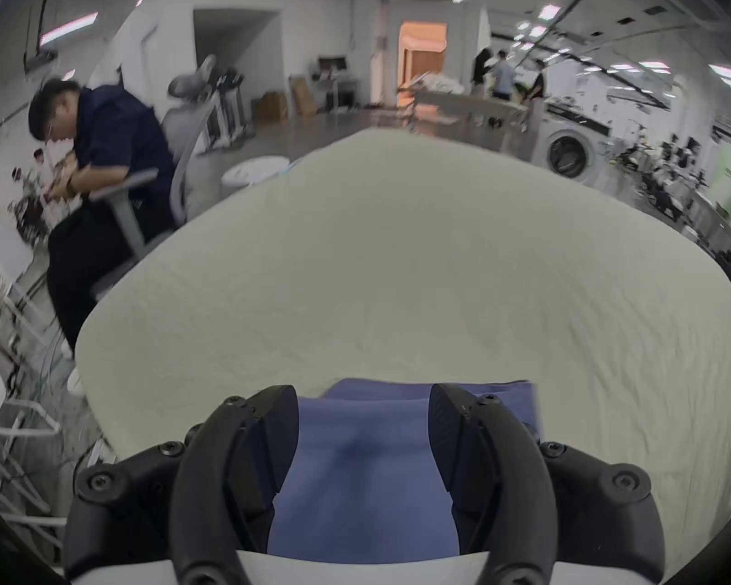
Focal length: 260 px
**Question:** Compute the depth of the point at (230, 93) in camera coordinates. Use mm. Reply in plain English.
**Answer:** In camera coordinates, the point at (230, 93) has a depth of 2679 millimeters.

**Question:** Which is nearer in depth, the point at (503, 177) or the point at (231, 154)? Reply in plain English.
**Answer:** Between the point at (503, 177) and the point at (231, 154), the one that comes first in depth is the point at (503, 177).

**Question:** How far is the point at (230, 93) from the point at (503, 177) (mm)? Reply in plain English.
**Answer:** The actual distance between the point at (230, 93) and the point at (503, 177) is close to 4060 millimeters.

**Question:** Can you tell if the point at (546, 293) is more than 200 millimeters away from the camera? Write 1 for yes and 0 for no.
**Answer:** 1

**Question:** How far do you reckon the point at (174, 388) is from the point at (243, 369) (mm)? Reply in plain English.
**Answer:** The estimated distance from the point at (243, 369) to the point at (174, 388) is 90 millimeters.

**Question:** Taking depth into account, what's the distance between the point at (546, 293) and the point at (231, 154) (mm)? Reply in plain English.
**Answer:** distance from the point at (546, 293) to the point at (231, 154) is roughly 3881 millimeters

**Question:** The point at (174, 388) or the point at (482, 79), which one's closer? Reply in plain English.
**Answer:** Of the point at (482, 79) and the point at (174, 388), the one in front from the camera's view is the point at (174, 388).

